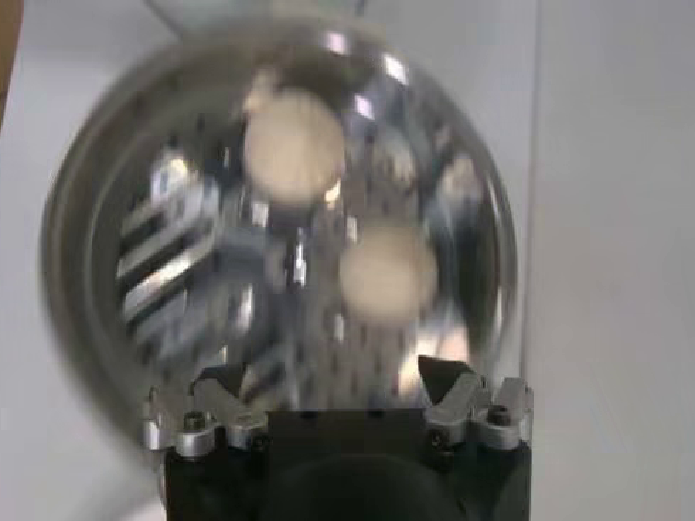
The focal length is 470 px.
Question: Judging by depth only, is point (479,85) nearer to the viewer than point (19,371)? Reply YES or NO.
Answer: NO

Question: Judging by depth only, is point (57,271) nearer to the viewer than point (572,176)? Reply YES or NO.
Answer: YES

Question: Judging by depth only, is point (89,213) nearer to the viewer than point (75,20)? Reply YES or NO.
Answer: YES

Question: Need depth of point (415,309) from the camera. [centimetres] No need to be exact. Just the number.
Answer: 35

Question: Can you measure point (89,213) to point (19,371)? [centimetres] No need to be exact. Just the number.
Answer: 23

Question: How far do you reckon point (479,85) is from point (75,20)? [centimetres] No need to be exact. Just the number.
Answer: 46

